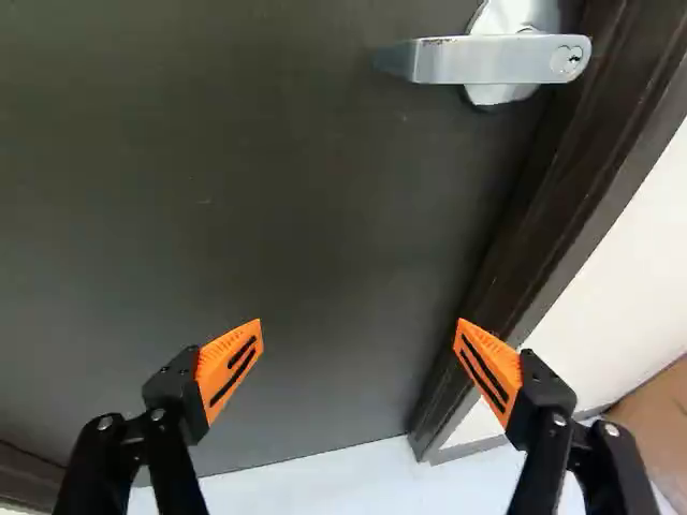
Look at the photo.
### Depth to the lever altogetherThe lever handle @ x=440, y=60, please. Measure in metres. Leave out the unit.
0.156

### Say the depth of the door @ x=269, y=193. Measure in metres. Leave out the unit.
0.258

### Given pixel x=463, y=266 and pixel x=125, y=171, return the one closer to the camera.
pixel x=125, y=171

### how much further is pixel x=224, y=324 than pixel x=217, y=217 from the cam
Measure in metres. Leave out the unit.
0.100

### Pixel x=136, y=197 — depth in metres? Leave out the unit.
0.238

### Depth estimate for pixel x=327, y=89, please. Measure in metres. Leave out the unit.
0.212

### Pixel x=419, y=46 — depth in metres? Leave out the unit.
0.153

